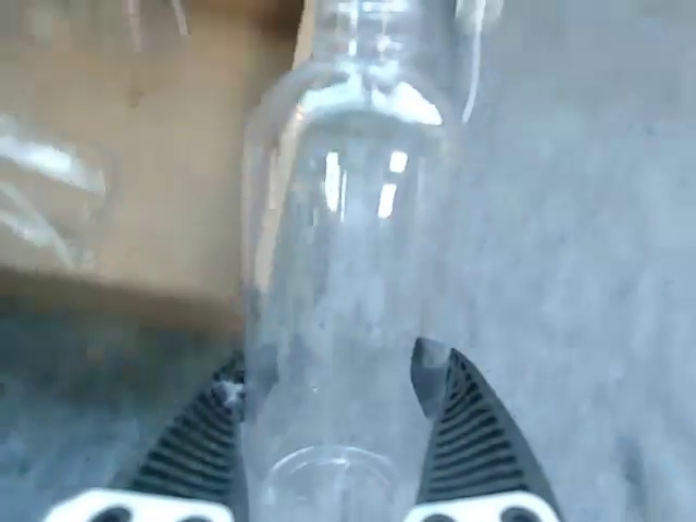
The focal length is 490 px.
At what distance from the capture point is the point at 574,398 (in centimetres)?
17.7

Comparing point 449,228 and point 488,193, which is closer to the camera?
point 449,228

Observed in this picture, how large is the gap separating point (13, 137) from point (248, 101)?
0.293 feet

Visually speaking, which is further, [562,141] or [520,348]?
[562,141]

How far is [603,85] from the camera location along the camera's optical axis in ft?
0.846

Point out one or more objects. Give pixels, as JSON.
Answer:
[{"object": "clear bottle", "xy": [337, 216]}]

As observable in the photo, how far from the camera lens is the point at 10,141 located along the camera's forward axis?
0.183 metres

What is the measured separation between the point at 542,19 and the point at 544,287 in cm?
16.8

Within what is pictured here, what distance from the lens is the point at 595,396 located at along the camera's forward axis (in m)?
0.179

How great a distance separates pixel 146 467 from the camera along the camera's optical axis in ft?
0.248

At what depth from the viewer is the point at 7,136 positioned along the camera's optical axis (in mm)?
184

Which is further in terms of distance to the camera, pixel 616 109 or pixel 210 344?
pixel 616 109

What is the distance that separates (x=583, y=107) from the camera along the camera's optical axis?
247mm

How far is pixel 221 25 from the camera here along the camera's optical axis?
227mm

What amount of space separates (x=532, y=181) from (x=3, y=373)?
0.210m

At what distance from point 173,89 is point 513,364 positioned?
17.6cm

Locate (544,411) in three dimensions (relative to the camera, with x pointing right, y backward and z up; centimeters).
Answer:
(6.5, -17.3, -5.3)

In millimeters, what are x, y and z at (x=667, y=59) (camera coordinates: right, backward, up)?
(175, -279, 115)
